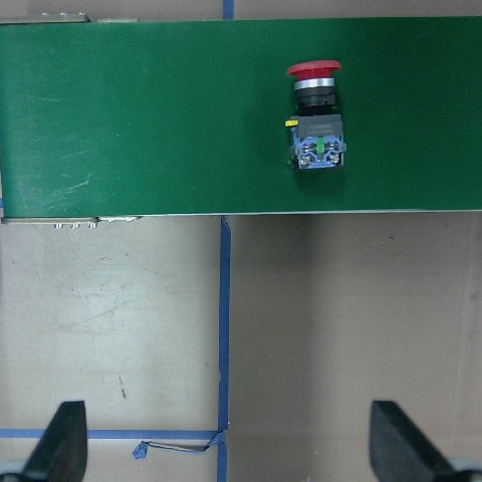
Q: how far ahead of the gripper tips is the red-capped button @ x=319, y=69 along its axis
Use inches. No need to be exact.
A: 8 in
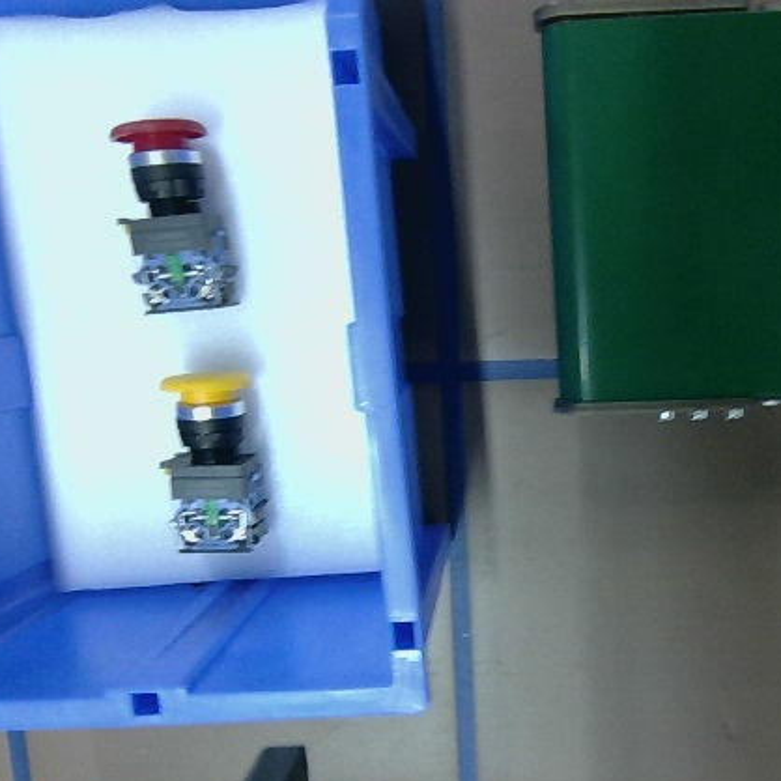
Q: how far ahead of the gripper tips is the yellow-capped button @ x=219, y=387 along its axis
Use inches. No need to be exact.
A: 9 in
